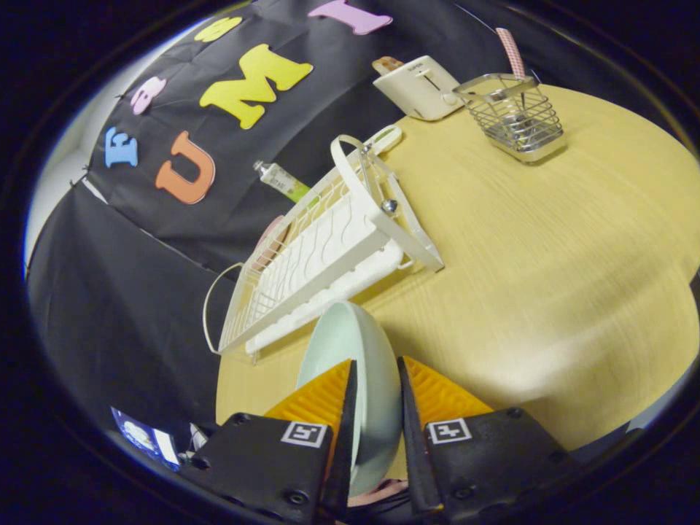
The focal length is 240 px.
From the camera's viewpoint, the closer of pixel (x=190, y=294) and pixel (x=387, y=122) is pixel (x=387, y=122).
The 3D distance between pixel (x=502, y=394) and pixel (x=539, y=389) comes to 2.3 cm.
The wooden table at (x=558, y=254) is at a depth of 11.0 cm.
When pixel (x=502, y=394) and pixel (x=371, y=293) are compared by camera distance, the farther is pixel (x=371, y=293).
